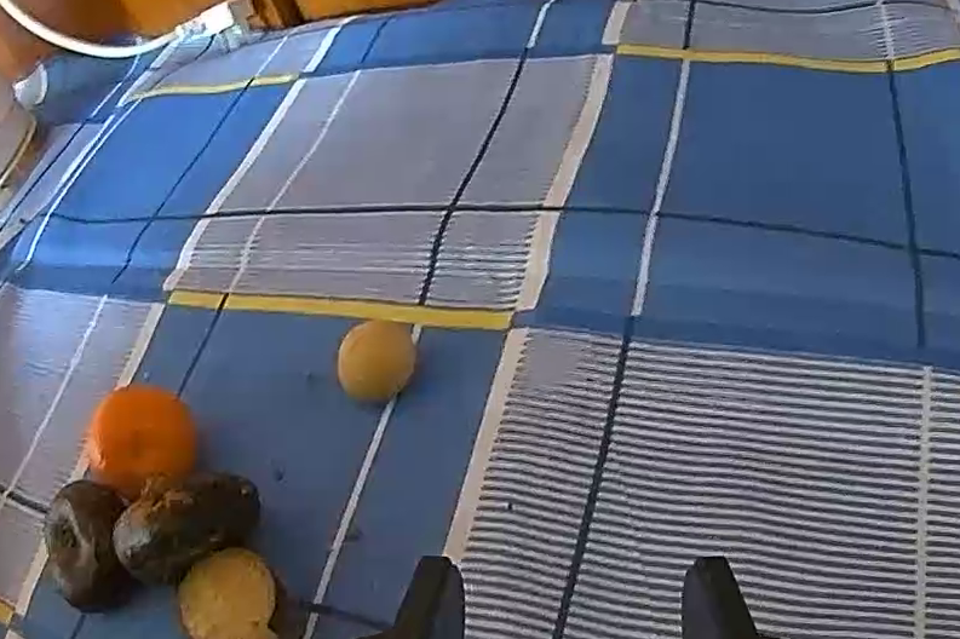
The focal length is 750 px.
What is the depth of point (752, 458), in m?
0.211
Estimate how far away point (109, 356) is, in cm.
28.6
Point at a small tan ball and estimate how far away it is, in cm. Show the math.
Pixel: (375, 355)
Edge pixels: (376, 320), (376, 403)
Apparent span = 403 - 320 = 83 px
True span ~ 2.8 cm
Depth = focal length * true span / apparent span = 750 * 2.8 / 83 = 25.3 cm
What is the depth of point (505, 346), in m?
0.247
